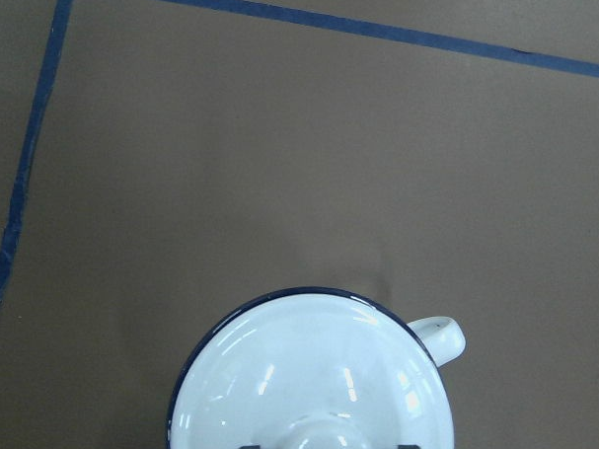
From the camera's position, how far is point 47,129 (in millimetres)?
284

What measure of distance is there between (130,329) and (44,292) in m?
0.06

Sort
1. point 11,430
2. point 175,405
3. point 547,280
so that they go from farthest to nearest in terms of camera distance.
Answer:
point 547,280 > point 11,430 > point 175,405

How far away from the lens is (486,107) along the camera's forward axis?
1.006 feet

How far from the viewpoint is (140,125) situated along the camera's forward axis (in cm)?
28.8

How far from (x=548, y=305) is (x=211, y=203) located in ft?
0.73

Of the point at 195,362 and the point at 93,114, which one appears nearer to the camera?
the point at 195,362

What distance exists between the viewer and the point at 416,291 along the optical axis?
0.946 ft

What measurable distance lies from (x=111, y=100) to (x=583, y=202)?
0.31m

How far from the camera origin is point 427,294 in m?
0.29

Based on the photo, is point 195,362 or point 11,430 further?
point 11,430

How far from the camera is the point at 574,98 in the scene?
31.3 centimetres

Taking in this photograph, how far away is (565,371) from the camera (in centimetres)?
29.0

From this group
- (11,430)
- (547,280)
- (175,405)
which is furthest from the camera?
(547,280)

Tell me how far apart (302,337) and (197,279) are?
12.3 cm

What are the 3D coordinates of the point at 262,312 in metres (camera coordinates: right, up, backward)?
(-0.014, -0.034, -0.175)

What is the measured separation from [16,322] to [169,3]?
220mm

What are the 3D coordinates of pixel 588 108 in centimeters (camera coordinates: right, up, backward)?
(19.7, 8.0, -31.3)

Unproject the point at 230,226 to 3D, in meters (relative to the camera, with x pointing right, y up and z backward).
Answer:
(-0.043, -0.001, -0.285)

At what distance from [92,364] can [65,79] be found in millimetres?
177

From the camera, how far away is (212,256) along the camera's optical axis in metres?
0.28

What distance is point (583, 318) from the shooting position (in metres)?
0.29

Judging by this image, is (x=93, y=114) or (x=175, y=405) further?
(x=93, y=114)
